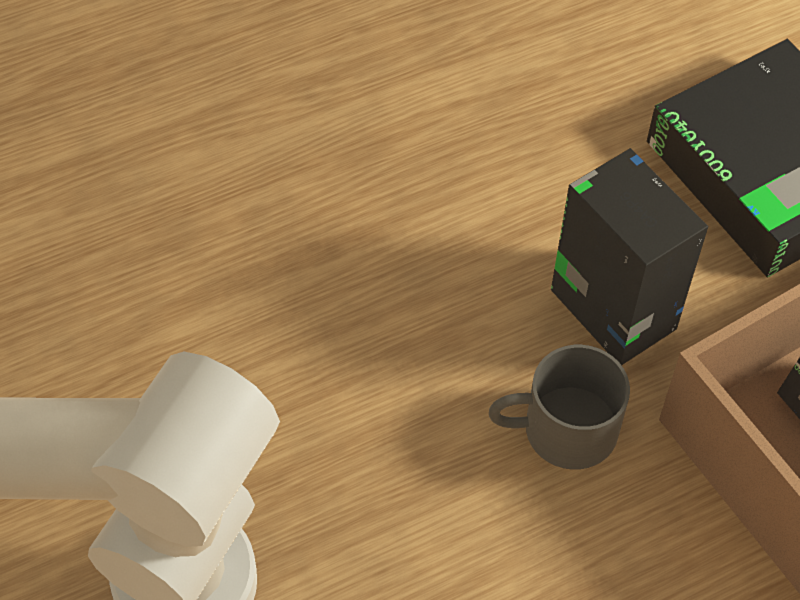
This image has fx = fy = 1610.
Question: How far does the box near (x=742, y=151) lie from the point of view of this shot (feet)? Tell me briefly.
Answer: 5.1 ft from the camera.

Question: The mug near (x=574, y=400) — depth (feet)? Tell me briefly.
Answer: 4.8 ft.

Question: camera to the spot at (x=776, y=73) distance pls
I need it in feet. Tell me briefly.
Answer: Maybe 5.3 ft.

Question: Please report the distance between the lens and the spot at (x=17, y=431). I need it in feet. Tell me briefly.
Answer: It's roughly 3.6 ft from the lens.

